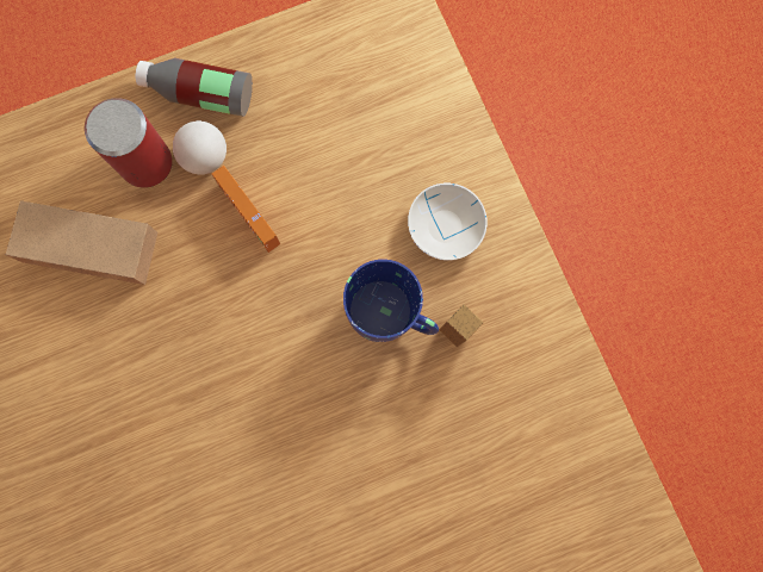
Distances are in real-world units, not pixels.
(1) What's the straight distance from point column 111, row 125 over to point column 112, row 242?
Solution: About 136mm.
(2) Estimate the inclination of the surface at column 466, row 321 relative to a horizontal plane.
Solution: About 0 deg.
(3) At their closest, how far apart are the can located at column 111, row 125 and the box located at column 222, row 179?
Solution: About 61mm.
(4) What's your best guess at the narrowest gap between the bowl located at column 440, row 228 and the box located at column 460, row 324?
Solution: About 61mm.
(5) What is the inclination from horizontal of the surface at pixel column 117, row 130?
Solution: About 0 deg.
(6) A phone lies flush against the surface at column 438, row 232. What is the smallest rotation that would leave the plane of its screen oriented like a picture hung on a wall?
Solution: About 89 deg.
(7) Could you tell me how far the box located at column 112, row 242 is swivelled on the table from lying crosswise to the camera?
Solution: About 10 deg.
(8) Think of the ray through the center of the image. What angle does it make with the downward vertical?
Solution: About 10 deg.
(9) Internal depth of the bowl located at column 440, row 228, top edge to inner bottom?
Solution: About 26mm.
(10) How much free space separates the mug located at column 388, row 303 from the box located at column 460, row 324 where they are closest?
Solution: About 9mm.
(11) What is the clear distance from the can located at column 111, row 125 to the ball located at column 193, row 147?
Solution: About 8mm.
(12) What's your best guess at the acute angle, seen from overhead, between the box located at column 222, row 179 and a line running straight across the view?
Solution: About 53 deg.
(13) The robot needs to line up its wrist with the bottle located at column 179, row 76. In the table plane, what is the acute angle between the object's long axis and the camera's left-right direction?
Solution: About 11 deg.
